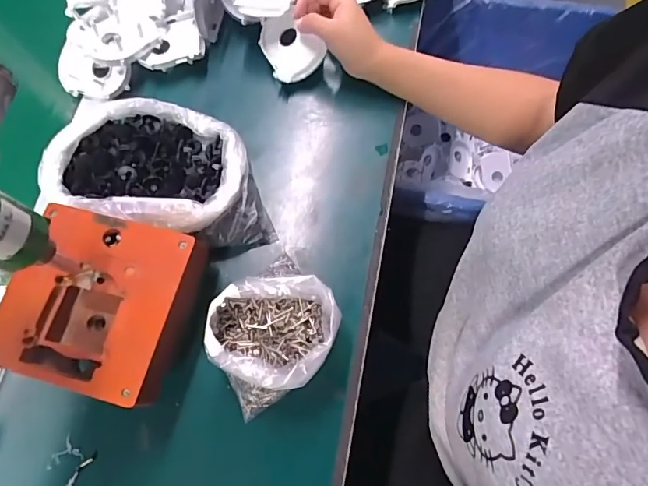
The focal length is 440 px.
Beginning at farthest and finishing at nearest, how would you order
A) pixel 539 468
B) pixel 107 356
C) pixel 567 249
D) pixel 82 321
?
pixel 82 321 > pixel 107 356 > pixel 567 249 > pixel 539 468

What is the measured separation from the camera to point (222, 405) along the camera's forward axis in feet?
1.380

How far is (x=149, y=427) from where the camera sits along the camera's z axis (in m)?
0.415

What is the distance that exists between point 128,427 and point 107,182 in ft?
0.814

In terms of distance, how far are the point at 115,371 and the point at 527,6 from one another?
2.524 ft

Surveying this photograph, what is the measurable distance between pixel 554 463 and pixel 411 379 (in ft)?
1.433

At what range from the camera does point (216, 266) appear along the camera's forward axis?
45.8 centimetres

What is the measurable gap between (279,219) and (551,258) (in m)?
0.268

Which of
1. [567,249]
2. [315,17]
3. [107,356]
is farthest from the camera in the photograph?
[315,17]

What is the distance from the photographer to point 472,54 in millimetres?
798

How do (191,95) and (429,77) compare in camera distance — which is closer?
(429,77)

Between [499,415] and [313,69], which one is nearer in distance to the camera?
[499,415]

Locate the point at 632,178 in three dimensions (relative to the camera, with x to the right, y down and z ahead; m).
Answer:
(0.181, -0.038, 0.258)

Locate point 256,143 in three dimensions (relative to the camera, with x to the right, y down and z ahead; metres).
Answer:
(-0.077, -0.114, 0.505)

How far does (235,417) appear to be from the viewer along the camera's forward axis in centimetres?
41.6

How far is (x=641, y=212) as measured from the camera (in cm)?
24.8

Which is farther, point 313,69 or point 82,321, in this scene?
point 313,69

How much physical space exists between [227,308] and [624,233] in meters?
0.307

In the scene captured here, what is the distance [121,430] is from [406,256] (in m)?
0.431

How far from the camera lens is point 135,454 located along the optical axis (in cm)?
40.7

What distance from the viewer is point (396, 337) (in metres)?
0.678

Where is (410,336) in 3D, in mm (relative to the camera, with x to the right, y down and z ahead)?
(133, 145, 678)

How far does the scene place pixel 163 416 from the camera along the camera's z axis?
0.419 m
